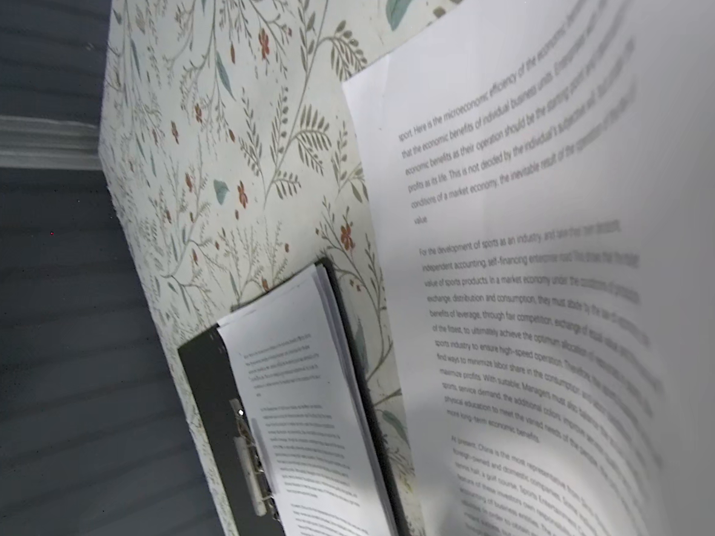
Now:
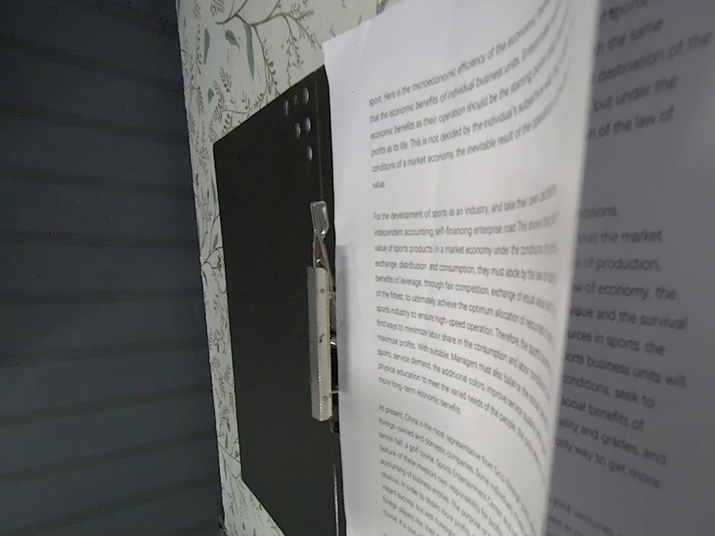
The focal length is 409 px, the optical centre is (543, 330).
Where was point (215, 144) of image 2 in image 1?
[178, 348]
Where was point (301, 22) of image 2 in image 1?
[206, 293]
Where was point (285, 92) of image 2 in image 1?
[208, 329]
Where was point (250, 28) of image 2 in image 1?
[180, 286]
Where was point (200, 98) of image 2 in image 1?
[160, 316]
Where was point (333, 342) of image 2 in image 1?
[263, 469]
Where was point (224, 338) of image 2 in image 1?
[215, 474]
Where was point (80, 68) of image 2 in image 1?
[73, 317]
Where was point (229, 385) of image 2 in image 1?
[225, 506]
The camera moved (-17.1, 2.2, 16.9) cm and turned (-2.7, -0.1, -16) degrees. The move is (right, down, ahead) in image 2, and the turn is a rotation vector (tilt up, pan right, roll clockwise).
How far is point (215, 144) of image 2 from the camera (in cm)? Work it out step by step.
Same point in image 1: (178, 348)
Lens distortion: small, but non-square pixels can throw off triangulation
Estimated depth: about 36.7 cm
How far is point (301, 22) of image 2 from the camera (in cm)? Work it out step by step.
Same point in image 1: (206, 293)
Lens distortion: small, but non-square pixels can throw off triangulation
Estimated depth: about 23.3 cm
